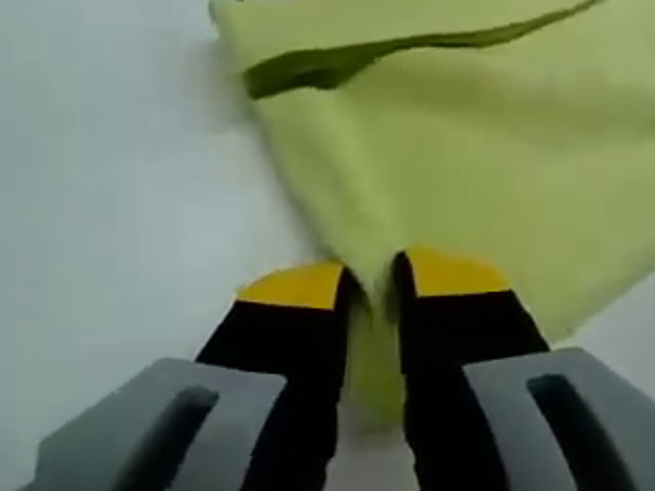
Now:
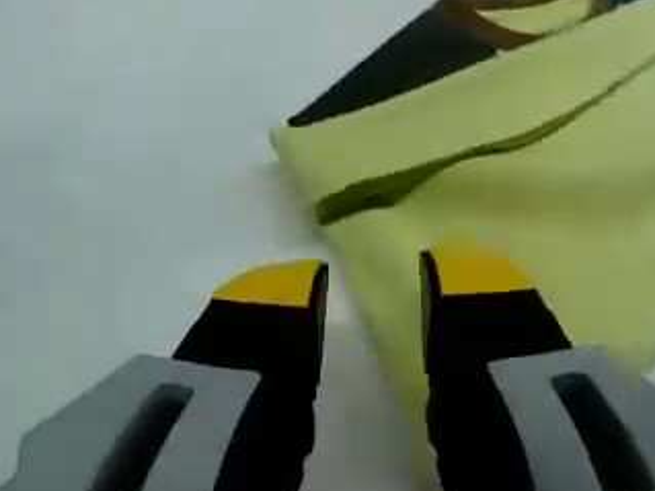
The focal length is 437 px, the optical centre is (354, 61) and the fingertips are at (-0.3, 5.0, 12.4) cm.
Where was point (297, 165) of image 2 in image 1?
[233, 34]
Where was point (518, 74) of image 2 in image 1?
out of view
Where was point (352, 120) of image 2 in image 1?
out of view
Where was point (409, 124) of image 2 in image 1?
[358, 4]
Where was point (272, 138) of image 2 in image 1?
[210, 8]
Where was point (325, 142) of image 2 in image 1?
[265, 15]
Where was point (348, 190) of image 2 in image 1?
[281, 59]
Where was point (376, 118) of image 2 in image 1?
out of view
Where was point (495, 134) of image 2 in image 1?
[448, 27]
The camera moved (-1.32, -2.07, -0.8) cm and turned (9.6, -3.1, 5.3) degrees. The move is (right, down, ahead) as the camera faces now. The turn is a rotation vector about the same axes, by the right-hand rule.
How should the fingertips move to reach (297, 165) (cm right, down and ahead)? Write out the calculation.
In image 1: (233, 34)
Lens distortion: small
Without the rotation = (233, 34) rotated by (-9.6, 3.1, -5.3) degrees = (259, 117)
Disparity in y = 117 − 165 = -48 px
Pixels from centre = 117 − 61 = 56 px
Depth = (focal length × move down − pixels from centre × move ahead) ÷ disparity = (437 × (-2.07) − 56 × (-0.8)) ÷ (-48) = (-904.59 − (-44.8)) ÷ (-48) = -859.79 ÷ (-48) = 17.9 cm
Right of the camera ≈ -2.4 cm
Down from the camera ≈ 4.4 cm
From the fingertips = (right, down, depth) − fingertips = (-2.4, 4.4, 17.9) − (-0.3, 5.0, 12.4) = (-2.1, -0.6, 5.5) cm
If I closed now, would that point be between the fingertips? no
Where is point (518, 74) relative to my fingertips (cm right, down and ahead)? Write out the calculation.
In image 1: out of view, so can't triangulate
Depth ≈ 21.4 cm
Right of the camera ≈ 8.5 cm
Down from the camera ≈ 0.7 cm
From the fingertips = (right, down, depth) − fingertips = (8.5, 0.7, 21.4) − (-0.3, 5.0, 12.4) = (8.8, -4.3, 9.0) cm
If I closed now, would that point be between the fingertips? no
